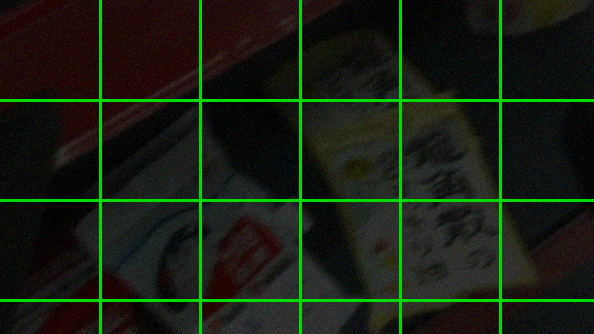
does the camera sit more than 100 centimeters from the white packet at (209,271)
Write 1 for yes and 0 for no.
0
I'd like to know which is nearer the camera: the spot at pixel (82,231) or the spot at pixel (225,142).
The spot at pixel (82,231) is the nearer one.
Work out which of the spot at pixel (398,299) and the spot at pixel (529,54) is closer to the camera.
Going with the spot at pixel (398,299).
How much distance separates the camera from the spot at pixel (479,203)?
It's about 52.5 centimeters away.
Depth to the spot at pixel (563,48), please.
Roughly 62.4 centimeters from the viewpoint.
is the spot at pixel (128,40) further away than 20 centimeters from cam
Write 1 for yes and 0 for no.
0
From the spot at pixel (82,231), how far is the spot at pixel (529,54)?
44.0 centimeters or so.
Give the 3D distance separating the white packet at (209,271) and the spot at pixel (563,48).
My estimate is 39.2 centimeters.
